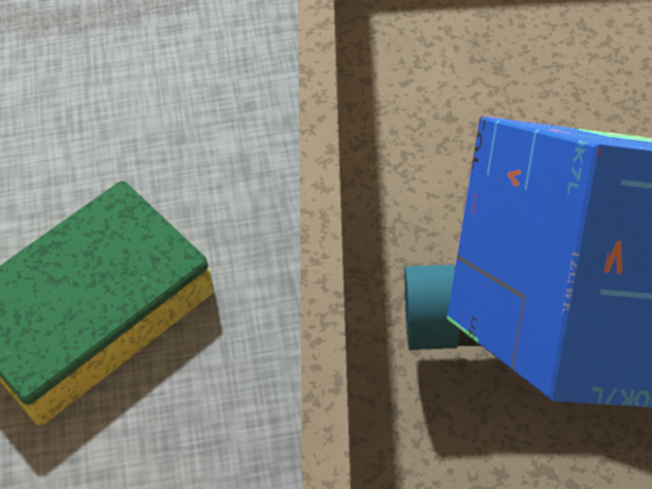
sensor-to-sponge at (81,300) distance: 413 mm
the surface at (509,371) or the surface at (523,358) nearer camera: the surface at (523,358)
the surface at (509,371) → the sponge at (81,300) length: 163 mm
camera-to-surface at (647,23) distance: 507 mm
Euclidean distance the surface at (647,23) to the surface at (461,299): 243 mm
